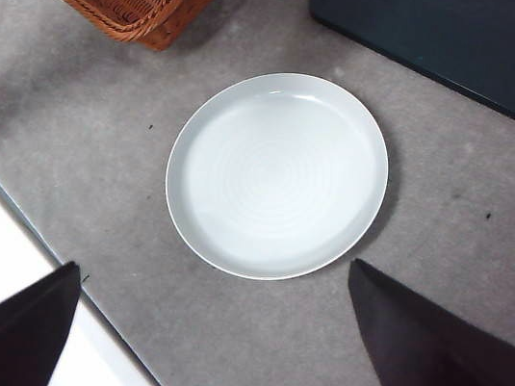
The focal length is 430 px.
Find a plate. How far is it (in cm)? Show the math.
Location: (277, 176)
Endpoints: (166, 177), (387, 177)
Apparent size = 387 − 166 = 221 px
Actual size ≈ 18.5 cm
Distance from the camera = focal length × actual size ÷ apparent size = 430 × 18.5 ÷ 221 = 36.0 cm
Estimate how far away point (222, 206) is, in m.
0.378
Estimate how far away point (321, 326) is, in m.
0.318
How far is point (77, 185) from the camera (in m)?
0.443
